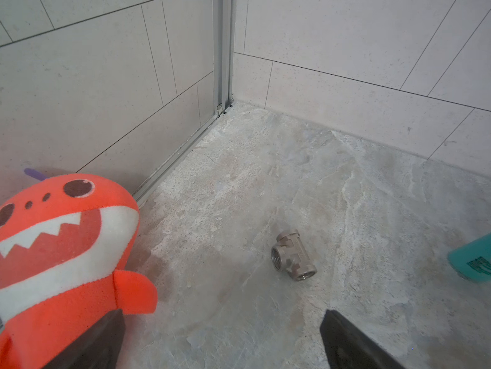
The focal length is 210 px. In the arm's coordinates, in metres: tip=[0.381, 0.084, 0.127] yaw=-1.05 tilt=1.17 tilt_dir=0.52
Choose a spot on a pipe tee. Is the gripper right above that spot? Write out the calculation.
Pipe tee: at (292, 255)
Going straight down, the gripper lands at: (220, 352)
Gap right in the picture ≈ 0.074 m
Gap up in the picture ≈ 0.073 m
Picture right, in the arm's axes = (cos(yaw), sin(yaw)) = (cos(-1.05), sin(-1.05)) = (0.498, -0.867)
Picture up, in the arm's axes = (-sin(yaw), cos(yaw)) = (0.867, 0.498)
Move = gap right · picture right + gap up · picture up = 0.074 · (0.498, -0.867) + 0.073 · (0.867, 0.498) = (0.100, -0.028) m
Target = tip + move = (0.381, 0.084) + (0.100, -0.028) = (0.481, 0.056) m
Distance to move = √(0.100² + (-0.028)²) = 0.104 m
Lined up (within 0.02 m)? 0.104 ≥ 0.02, so no
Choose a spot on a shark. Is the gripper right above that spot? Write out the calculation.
Shark: at (56, 247)
Going straight down, the gripper lands at: (220, 352)
Gap right in the picture ≈ -0.114 m
Gap up in the picture ≈ 0.047 m
Picture right, in the arm's axes = (cos(yaw), sin(yaw)) = (cos(-1.05), sin(-1.05)) = (0.498, -0.867)
Picture up, in the arm's axes = (-sin(yaw), cos(yaw)) = (0.867, 0.498)
Move = gap right · picture right + gap up · picture up = -0.114 · (0.498, -0.867) + 0.047 · (0.867, 0.498) = (-0.016, 0.122) m
Target = tip + move = (0.381, 0.084) + (-0.016, 0.122) = (0.365, 0.206) m
Distance to move = √((-0.016)² + 0.122²) = 0.123 m
Lined up (within 0.02 m)? 0.123 ≥ 0.02, so no
